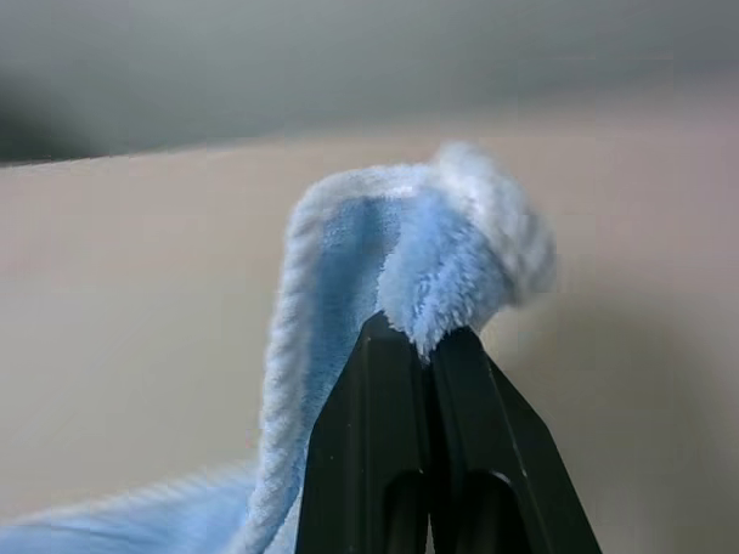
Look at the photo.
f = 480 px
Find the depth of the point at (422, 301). Roughly 2.9in.
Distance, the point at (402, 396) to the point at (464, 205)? Roughly 1.3in.
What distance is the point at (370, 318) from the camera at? Roughly 3.0in.
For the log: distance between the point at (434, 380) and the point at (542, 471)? Roughly 0.7in.
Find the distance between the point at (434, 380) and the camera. Roughly 2.7in.
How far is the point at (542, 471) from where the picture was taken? Roughly 2.4in.
